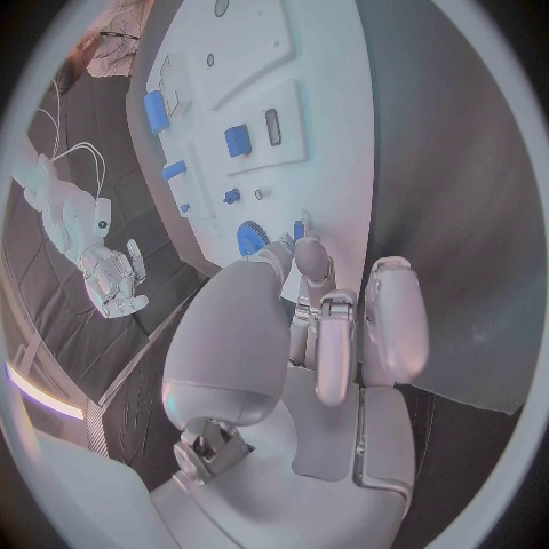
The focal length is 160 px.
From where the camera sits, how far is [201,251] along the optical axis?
39.9 cm

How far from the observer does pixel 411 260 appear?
10.5 centimetres

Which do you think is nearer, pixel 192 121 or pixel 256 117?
pixel 256 117

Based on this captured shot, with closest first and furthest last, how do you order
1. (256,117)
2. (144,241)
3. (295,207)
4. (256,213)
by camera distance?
(256,117) → (295,207) → (256,213) → (144,241)

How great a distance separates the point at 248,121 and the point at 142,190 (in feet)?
3.718

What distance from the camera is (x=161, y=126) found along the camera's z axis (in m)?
0.181

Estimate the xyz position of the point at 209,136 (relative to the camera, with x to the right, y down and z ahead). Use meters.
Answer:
(-0.083, -0.140, 0.156)

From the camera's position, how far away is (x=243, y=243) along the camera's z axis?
0.210 m

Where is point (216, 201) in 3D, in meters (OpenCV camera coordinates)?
(-0.095, -0.094, 0.226)

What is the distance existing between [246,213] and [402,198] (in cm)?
17.5

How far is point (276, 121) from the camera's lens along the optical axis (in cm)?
10.2

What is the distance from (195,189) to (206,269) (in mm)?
270

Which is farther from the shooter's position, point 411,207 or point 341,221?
point 341,221

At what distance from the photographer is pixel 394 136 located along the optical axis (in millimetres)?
70

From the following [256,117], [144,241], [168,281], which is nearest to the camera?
[256,117]

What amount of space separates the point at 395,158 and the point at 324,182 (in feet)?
0.190

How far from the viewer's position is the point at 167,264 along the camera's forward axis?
1.121m

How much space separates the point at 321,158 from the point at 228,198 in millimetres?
120

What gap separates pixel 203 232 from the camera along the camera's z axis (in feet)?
1.071

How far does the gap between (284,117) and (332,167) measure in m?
0.049

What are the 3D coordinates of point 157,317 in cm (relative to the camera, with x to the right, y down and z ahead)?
(-103.3, 28.7, 110.0)

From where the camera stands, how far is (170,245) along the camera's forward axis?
1098mm

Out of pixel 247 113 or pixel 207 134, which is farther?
pixel 207 134
